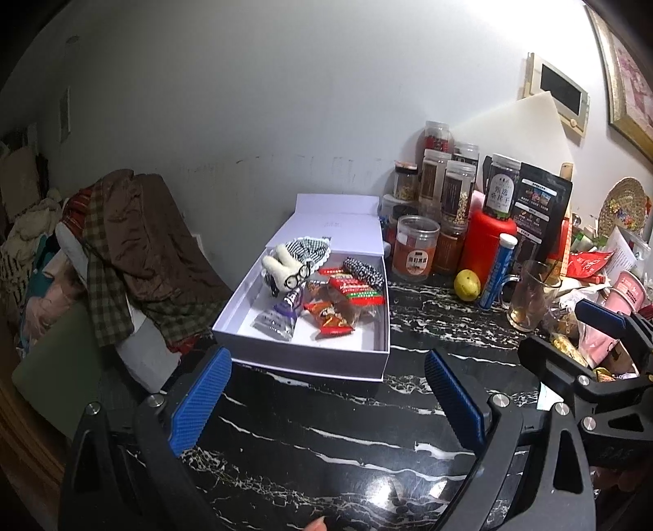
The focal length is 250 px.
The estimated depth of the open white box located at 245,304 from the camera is 15 inches.
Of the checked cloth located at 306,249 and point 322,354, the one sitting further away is the checked cloth located at 306,249.
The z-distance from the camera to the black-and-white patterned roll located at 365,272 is 16 inches.
